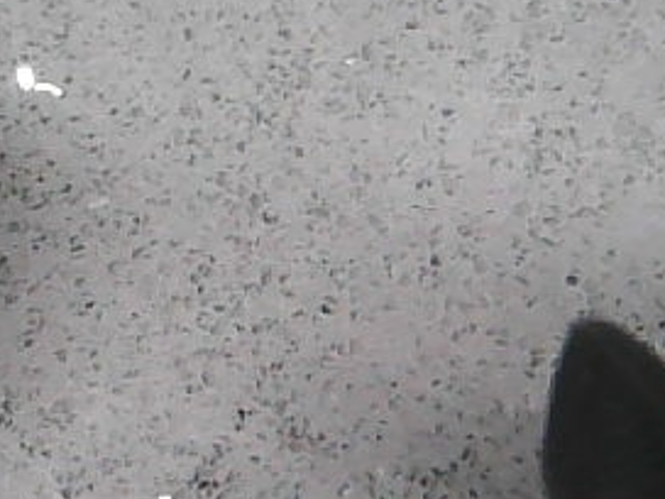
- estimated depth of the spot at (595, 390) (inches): 4
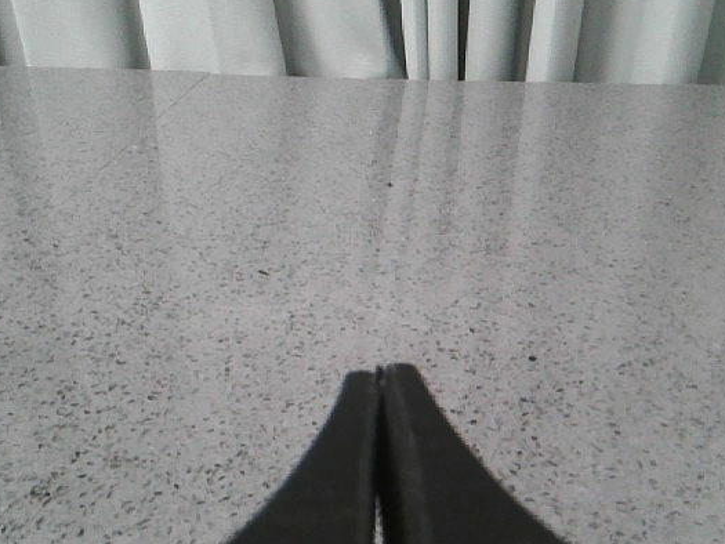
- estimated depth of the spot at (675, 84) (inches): 24
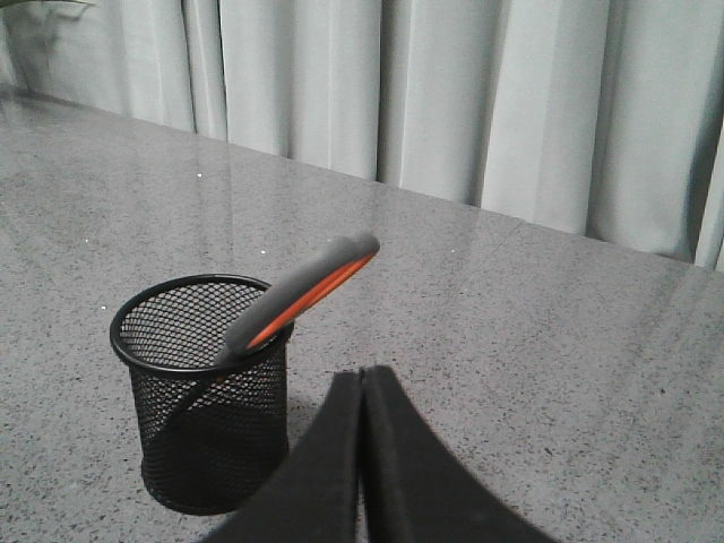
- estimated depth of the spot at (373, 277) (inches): 21
